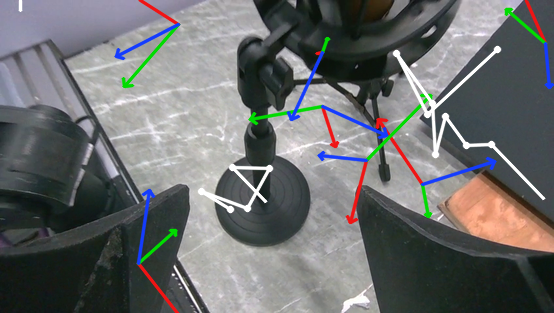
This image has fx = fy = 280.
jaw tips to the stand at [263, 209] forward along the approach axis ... 0.075 metres
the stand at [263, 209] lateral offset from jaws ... left 0.015 metres
